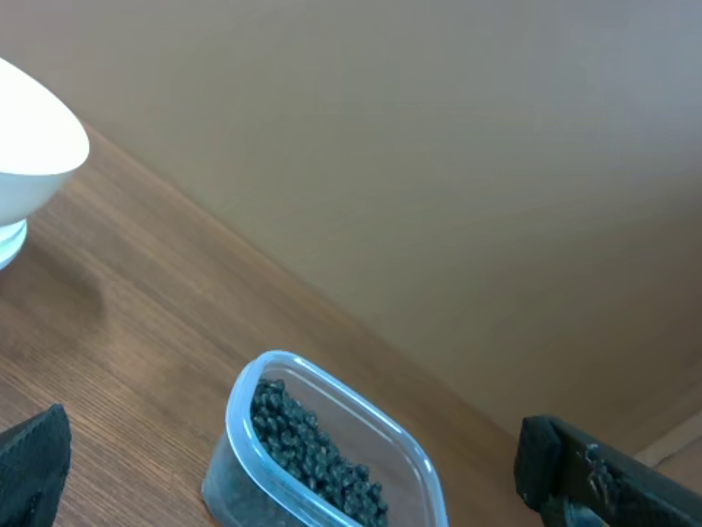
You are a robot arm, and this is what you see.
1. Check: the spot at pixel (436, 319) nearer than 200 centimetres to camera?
Yes
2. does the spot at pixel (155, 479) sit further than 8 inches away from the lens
Yes
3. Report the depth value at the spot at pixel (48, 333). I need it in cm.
29.6 centimetres or so.
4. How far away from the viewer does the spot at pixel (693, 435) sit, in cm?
Roughly 68.1 centimetres from the viewpoint.
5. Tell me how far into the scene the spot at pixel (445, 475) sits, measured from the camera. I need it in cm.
Around 50.1 centimetres.
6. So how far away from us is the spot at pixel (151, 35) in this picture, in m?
0.539 metres or so.
